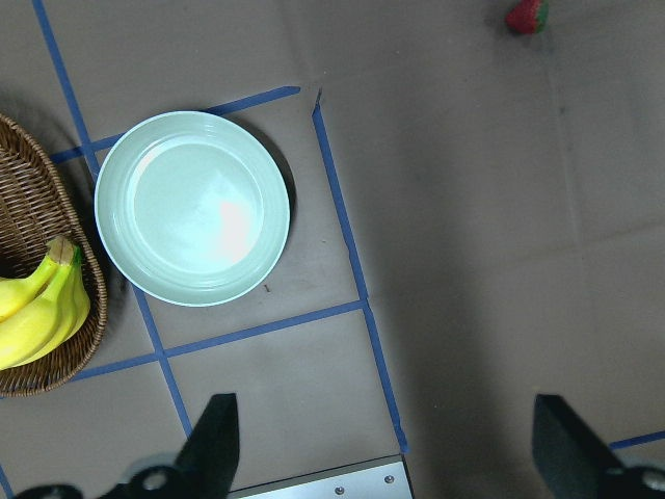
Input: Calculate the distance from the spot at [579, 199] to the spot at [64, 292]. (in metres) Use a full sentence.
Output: The actual distance between the spot at [579, 199] and the spot at [64, 292] is close to 0.526 m.
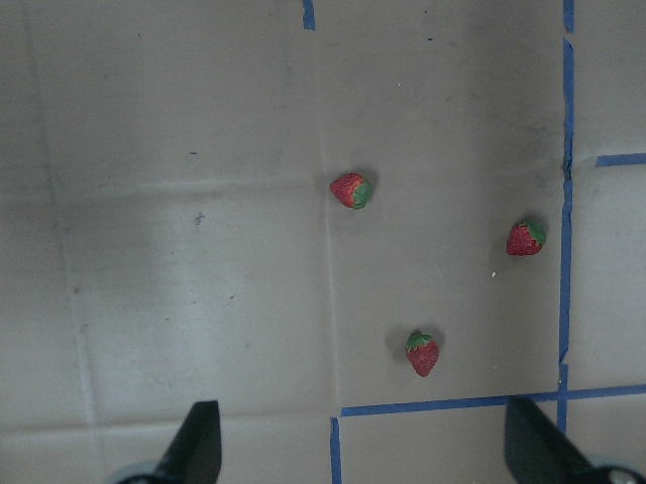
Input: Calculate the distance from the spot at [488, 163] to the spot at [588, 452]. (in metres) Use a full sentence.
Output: The actual distance between the spot at [488, 163] and the spot at [588, 452] is close to 0.327 m.
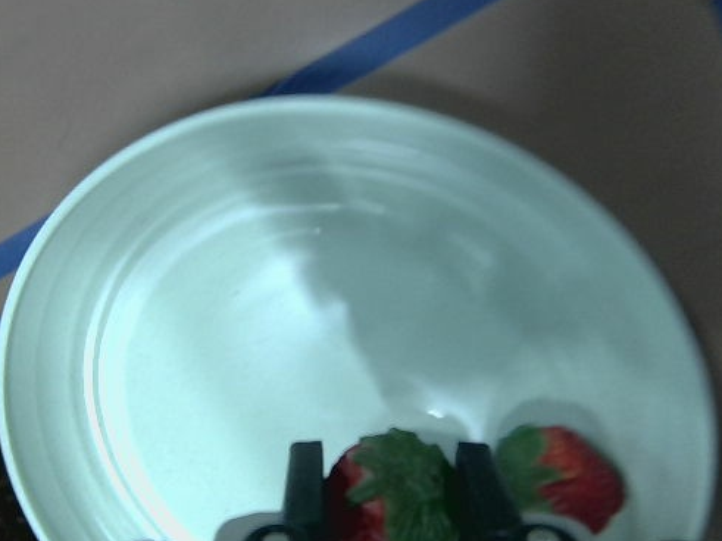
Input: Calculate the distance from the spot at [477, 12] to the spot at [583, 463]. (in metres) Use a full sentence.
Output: The actual distance between the spot at [477, 12] and the spot at [583, 463] is close to 0.122 m.
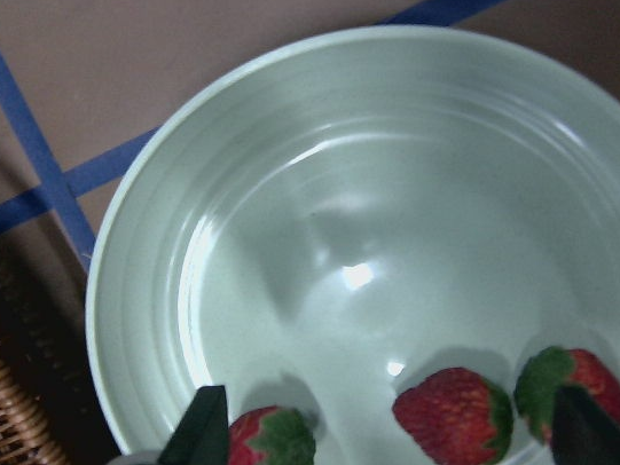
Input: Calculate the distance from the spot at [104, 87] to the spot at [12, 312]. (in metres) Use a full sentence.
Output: The actual distance between the spot at [104, 87] and the spot at [12, 312] is close to 0.095 m.
